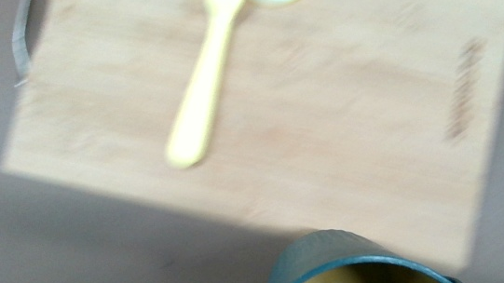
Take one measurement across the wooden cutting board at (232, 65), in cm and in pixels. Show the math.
True size ≈ 32.5 cm
Edge pixels: (44, 25), (496, 121)
Size in the image = √((496 - 44)² + (121 - 25)²) = 462 px
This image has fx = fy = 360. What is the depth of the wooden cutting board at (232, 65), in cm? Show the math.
Depth = focal length · true size / size in the image = 360 · 32.5 / 462 = 25.3 cm
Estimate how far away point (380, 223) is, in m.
0.237
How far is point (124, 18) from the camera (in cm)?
25.3
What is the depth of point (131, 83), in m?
0.251
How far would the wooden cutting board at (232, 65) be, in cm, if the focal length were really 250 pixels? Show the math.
Depth = focal length · true size / size in the image = 250 · 32.5 / 462 = 17.6 cm
